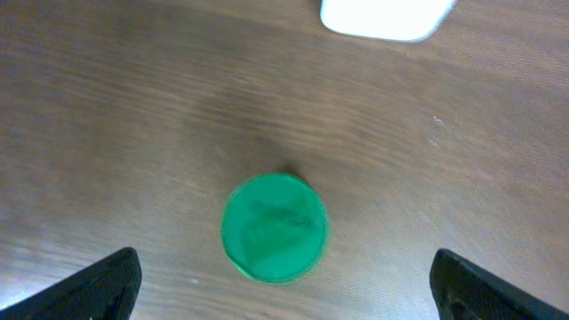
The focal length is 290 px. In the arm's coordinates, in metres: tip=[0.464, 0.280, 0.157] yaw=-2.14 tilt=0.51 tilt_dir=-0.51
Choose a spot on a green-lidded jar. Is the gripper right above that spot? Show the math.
Green-lidded jar: at (276, 220)
Going straight down, the gripper lands at: (287, 228)
Gap right in the picture ≈ -0.007 m
Gap up in the picture ≈ 0.004 m
Picture right, in the arm's axes = (cos(yaw), sin(yaw)) = (cos(-2.14), sin(-2.14)) = (-0.539, -0.842)
Picture up, in the arm's axes = (-sin(yaw), cos(yaw)) = (0.842, -0.539)
Move = gap right * picture right + gap up * picture up = -0.007 * (-0.539, -0.842) + 0.004 * (0.842, -0.539) = (0.007, 0.004) m
Target = tip + move = (0.464, 0.280) + (0.007, 0.004) = (0.471, 0.284) m
Length of the move = sqrt(0.007^2 + 0.004^2) = 0.008 m
Lined up (within 0.02 m)? 0.008 < 0.02, so yes
